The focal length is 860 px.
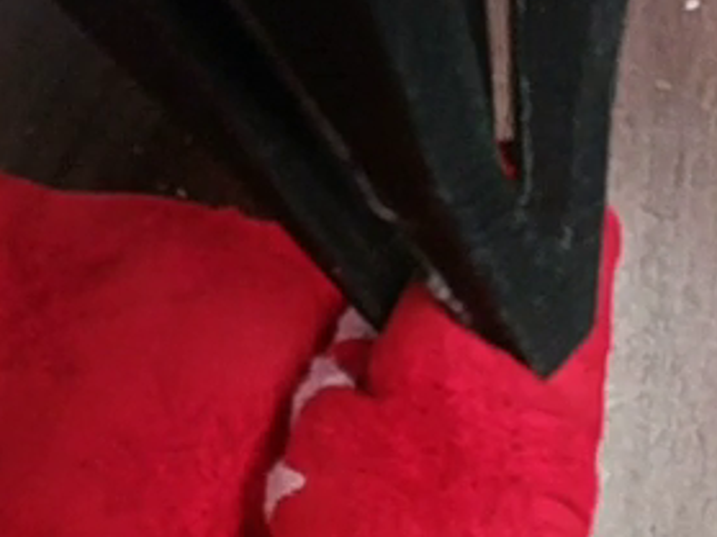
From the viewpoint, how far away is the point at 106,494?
0.108 meters

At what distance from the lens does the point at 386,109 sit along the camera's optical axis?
0.234ft

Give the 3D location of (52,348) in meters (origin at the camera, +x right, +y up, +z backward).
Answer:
(-0.043, -0.012, -0.116)

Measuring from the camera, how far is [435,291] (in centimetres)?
10.0

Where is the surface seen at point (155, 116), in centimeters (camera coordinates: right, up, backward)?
(-3.5, 2.6, -14.4)

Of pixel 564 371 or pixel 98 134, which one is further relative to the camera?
pixel 98 134

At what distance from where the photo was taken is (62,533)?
0.105 metres

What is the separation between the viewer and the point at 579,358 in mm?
103

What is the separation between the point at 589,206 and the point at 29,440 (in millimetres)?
79

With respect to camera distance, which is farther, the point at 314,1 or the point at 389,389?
the point at 389,389

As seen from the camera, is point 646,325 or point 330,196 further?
point 646,325

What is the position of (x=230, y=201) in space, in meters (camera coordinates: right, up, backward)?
(-0.021, 0.011, -0.139)

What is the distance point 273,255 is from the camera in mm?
125

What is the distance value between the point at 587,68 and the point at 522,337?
3.0 centimetres

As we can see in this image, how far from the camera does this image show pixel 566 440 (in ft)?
0.307

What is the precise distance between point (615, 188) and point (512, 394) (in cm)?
6.4

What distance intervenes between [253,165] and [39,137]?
0.066 meters

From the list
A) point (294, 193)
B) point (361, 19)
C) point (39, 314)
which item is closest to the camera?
point (361, 19)

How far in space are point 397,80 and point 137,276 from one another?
0.215 ft

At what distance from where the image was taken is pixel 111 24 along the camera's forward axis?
8.5 centimetres

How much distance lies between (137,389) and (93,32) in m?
0.049

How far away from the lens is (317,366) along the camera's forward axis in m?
0.110

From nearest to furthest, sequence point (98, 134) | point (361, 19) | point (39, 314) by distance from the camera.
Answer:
1. point (361, 19)
2. point (39, 314)
3. point (98, 134)
